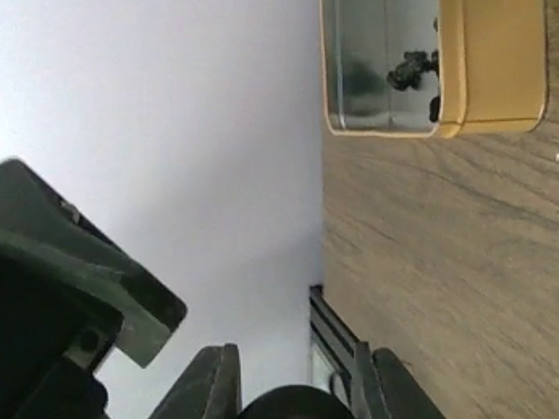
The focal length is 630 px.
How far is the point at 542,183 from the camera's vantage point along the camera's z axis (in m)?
0.32

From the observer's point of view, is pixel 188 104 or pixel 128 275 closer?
pixel 128 275

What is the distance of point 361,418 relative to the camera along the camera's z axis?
0.272 ft

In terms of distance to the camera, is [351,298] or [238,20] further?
[238,20]

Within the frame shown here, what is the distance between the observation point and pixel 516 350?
0.36 m

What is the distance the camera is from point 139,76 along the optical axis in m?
0.67

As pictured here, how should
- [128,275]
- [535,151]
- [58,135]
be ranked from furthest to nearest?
1. [58,135]
2. [535,151]
3. [128,275]

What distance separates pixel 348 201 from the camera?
0.61 metres

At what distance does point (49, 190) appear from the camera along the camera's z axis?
163 mm

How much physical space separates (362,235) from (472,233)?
19.4cm

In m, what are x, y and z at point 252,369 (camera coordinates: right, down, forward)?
(-0.032, 0.191, 0.779)

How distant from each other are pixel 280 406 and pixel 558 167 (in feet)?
0.87

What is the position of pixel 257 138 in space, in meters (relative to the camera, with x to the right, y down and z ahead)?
(-0.025, -0.082, 0.715)

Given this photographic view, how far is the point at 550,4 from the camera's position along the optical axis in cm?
29.7

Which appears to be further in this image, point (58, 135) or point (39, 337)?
point (58, 135)

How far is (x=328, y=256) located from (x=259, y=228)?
0.10 m

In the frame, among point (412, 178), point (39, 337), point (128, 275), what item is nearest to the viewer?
point (128, 275)

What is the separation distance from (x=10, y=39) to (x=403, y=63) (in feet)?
1.38

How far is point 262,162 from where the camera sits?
2.370 ft

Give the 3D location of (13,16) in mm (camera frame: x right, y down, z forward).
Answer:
(-271, -196, 629)

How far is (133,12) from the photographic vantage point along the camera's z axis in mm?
655

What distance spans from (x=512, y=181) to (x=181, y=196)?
1.434ft

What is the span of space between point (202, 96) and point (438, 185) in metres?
0.34
